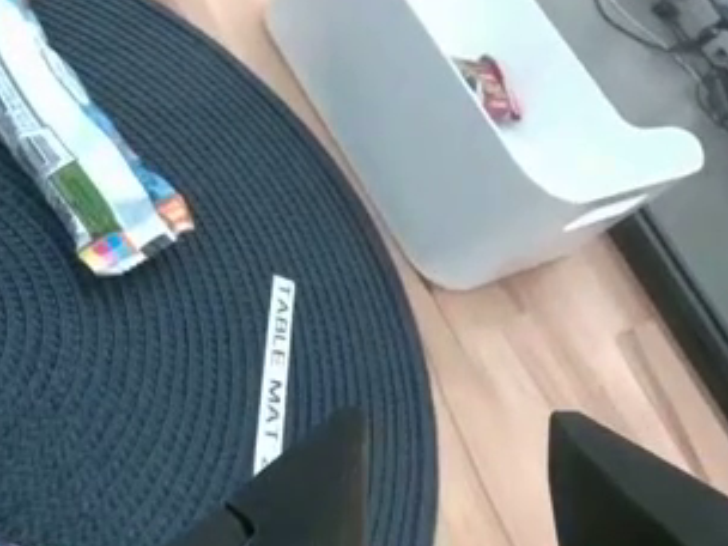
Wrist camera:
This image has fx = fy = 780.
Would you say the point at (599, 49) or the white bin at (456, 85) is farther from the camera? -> The point at (599, 49) is the more distant one.
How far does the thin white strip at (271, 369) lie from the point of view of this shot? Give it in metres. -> Its depth is about 0.285 metres.
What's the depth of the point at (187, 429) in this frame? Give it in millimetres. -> I'd estimate 257 millimetres.
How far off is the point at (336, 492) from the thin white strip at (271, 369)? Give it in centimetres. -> It comes to 21.0 centimetres.
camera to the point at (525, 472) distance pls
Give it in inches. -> Approximately 12.5 inches.
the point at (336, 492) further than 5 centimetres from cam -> Yes
